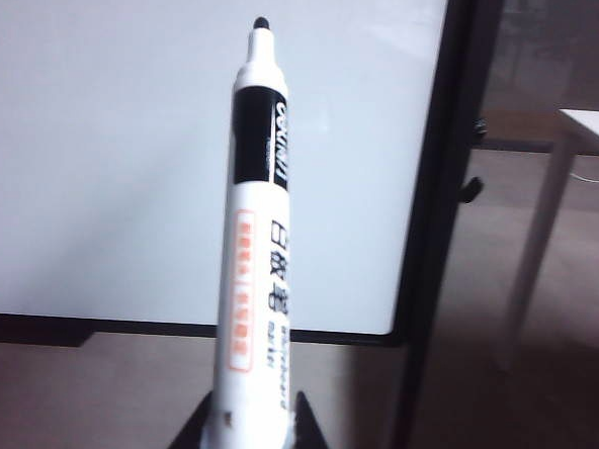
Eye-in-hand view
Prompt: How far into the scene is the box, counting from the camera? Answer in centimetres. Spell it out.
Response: No box visible

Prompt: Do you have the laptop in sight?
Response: Nope

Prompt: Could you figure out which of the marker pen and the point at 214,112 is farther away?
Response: The point at 214,112

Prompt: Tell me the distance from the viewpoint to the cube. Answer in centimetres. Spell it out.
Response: No cube in this image

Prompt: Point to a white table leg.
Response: 537,254

